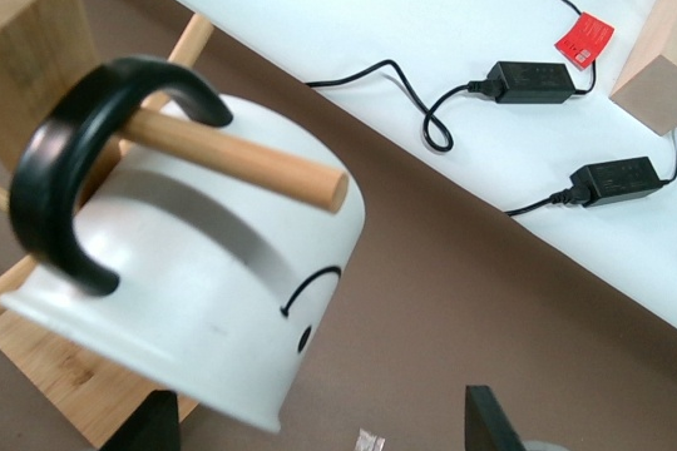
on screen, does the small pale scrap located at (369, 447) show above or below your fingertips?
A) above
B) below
B) below

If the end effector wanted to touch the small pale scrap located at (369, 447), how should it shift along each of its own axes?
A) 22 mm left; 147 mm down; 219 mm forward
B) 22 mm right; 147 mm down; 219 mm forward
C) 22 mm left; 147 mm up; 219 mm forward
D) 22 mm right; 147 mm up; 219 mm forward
B) 22 mm right; 147 mm down; 219 mm forward

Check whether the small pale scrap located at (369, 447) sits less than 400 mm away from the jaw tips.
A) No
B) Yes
B) Yes

